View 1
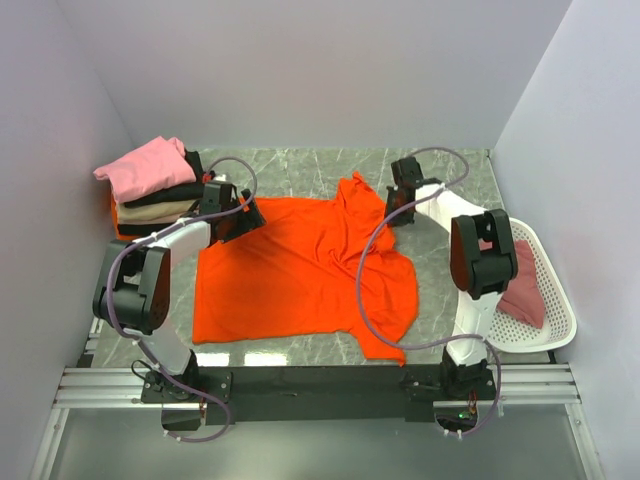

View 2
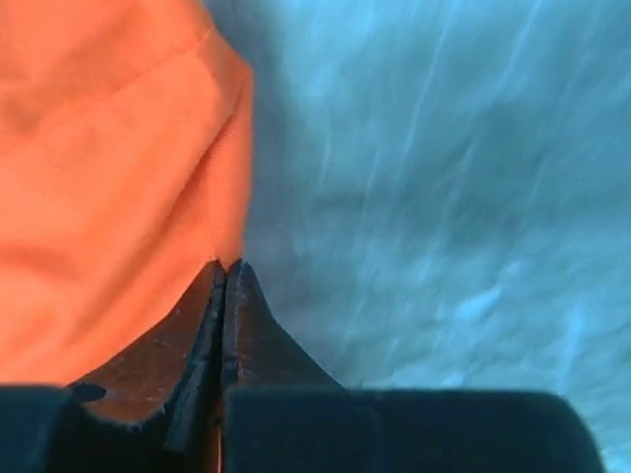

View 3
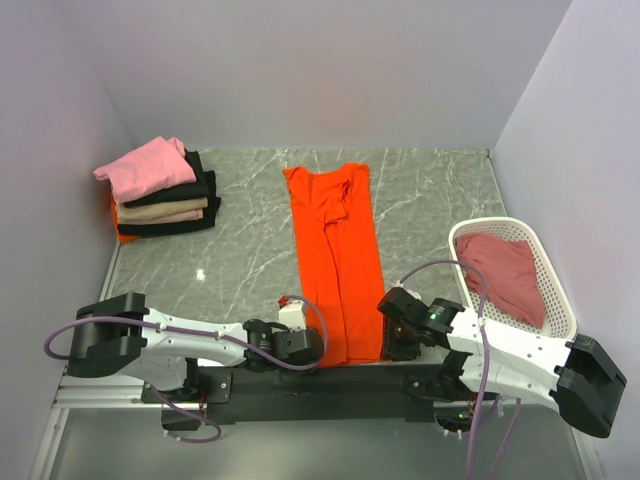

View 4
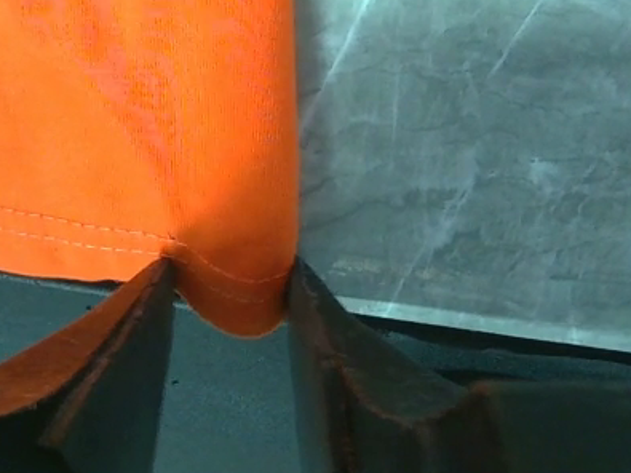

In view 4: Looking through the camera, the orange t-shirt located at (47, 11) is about 11 cm away.
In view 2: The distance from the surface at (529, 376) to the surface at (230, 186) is 10 cm.
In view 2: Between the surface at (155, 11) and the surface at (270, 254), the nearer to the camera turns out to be the surface at (155, 11).
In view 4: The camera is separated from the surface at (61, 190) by 14 cm.
